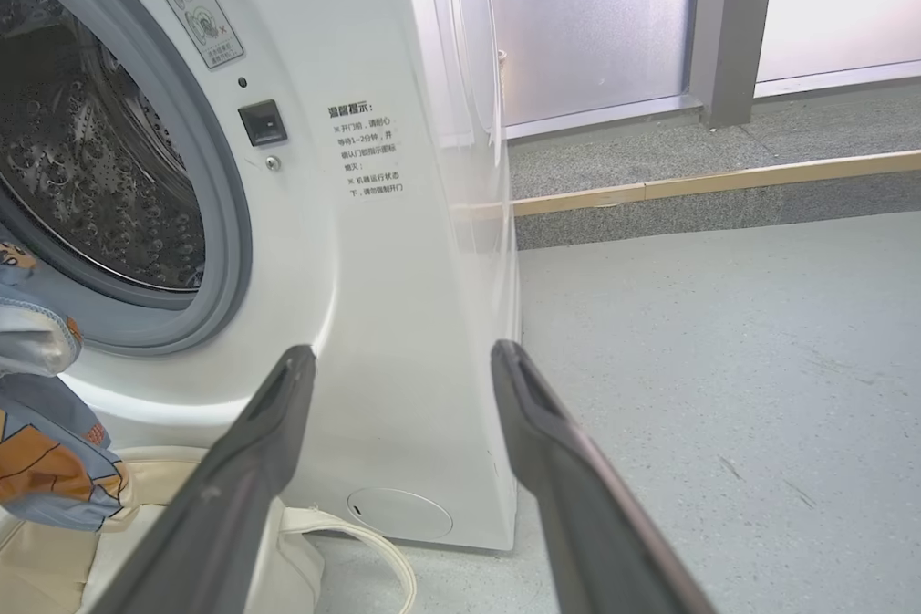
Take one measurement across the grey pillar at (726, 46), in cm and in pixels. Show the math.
Actual size ≈ 13.2 cm
Edge pixels: (692, 44), (760, 48)
Apparent size = √((760 - 692)² + (48 - 44)²) = 68 px
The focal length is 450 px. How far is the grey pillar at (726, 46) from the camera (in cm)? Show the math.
Distance from the camera = focal length · actual size / apparent size = 450 · 13.2 / 68 = 87.4 cm
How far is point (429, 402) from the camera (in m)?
0.337
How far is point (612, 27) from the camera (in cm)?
101.2
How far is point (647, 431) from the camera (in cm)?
56.2
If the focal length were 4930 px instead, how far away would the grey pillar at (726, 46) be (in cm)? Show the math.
Distance from the camera = focal length · actual size / apparent size = 4930 · 13.2 / 68 = 957.0 cm
